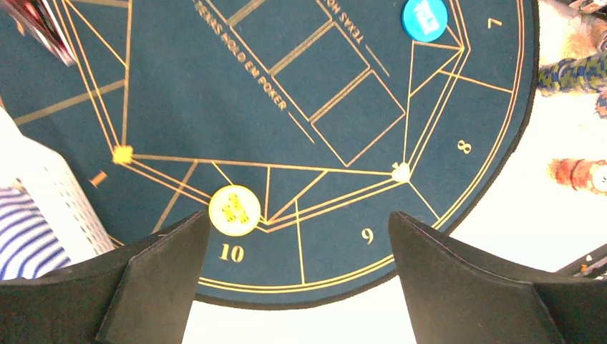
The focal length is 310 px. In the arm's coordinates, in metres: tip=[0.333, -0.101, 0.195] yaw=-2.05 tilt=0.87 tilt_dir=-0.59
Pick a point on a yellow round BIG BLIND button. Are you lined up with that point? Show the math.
Yellow round BIG BLIND button: pixel (235, 207)
Where the gripper would land, going straight down: (280, 191)
Offset right in the image ≈ -0.046 m
Offset up in the image ≈ -0.015 m
Image right, in the arm's axes = (cos(yaw), sin(yaw)) = (cos(-2.05), sin(-2.05)) = (-0.461, -0.887)
Image up, in the arm's axes = (-sin(yaw), cos(yaw)) = (0.887, -0.461)
Move = offset right · image right + offset up · image up = -0.046 · (-0.461, -0.887) + (-0.015) · (0.887, -0.461) = (0.008, 0.048) m
Goal = tip + move = (0.333, -0.101) + (0.008, 0.048) = (0.341, -0.053) m
Length of the move = √(0.008² + 0.048²) = 0.049 m
Lined up (within 0.02 m)? 0.049 ≥ 0.02, so no
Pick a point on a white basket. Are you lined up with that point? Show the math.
White basket: pixel (34, 165)
Where the gripper would land, going straight down: (280, 191)
Offset right in the image ≈ -0.165 m
Offset up in the image ≈ 0.024 m
Image right, in the arm's axes = (cos(yaw), sin(yaw)) = (cos(-2.05), sin(-2.05)) = (-0.461, -0.887)
Image up, in the arm's axes = (-sin(yaw), cos(yaw)) = (0.887, -0.461)
Move = offset right · image right + offset up · image up = -0.165 · (-0.461, -0.887) + 0.024 · (0.887, -0.461) = (0.097, 0.135) m
Goal = tip + move = (0.333, -0.101) + (0.097, 0.135) = (0.430, 0.034) m
Length of the move = √(0.097² + 0.135²) = 0.166 m
Lined up (within 0.02 m)? 0.166 ≥ 0.02, so no
